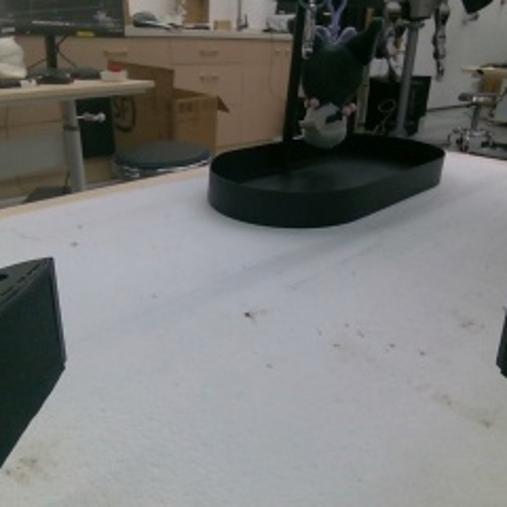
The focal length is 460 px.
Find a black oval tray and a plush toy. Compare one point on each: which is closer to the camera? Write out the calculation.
Black oval tray: at (317, 174), depth ≈ 51.6 cm
Plush toy: at (341, 55), depth ≈ 45.9 cm
Depths: 45.9 < 51.6
Closer to the camera: plush toy
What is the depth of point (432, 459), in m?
0.166
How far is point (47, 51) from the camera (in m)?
1.831
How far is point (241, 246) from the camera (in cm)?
33.5
